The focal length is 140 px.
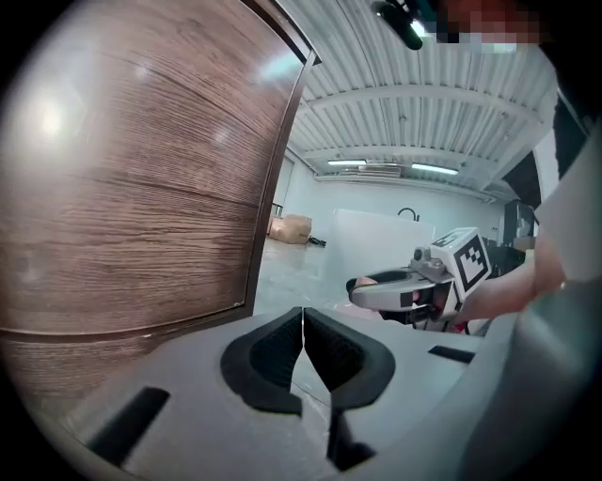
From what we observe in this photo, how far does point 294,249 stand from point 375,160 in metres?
3.712

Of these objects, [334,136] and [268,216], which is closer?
[268,216]

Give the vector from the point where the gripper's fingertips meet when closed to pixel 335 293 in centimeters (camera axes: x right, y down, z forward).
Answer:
(21.5, 29.6, 75.0)

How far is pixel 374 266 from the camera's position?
864mm

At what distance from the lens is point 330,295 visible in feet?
2.686

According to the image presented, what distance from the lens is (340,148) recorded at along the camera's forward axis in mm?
3585

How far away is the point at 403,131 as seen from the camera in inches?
85.27

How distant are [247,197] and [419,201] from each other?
5.259m

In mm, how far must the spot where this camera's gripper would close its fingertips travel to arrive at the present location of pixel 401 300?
109

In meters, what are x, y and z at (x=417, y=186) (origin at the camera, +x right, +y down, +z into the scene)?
(3.641, -1.653, 3.535)

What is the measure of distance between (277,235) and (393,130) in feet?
11.292

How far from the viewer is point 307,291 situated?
2.651ft

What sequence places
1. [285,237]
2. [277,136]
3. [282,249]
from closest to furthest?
[277,136]
[282,249]
[285,237]

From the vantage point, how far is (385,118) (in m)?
2.047

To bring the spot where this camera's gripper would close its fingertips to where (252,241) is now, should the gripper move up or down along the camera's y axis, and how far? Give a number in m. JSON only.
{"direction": "up", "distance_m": 0.050}

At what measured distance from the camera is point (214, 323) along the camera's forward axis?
0.163 m

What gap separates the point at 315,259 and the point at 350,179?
404.6cm

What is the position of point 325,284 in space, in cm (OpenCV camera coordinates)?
(18.7, 33.2, 100.4)

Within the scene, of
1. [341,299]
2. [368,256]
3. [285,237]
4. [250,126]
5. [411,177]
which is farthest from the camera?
[411,177]

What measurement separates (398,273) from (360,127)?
3.698 meters

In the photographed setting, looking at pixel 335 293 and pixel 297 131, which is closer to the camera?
pixel 335 293

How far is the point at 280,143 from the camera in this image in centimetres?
19.2

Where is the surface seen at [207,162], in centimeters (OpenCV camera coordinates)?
(-9.8, -8.2, 12.3)

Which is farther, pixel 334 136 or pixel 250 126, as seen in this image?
pixel 334 136

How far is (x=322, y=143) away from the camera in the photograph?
3.587 meters

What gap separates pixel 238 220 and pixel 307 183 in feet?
17.882

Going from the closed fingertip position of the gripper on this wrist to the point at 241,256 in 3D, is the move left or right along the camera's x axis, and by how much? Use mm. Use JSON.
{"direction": "left", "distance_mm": 89}
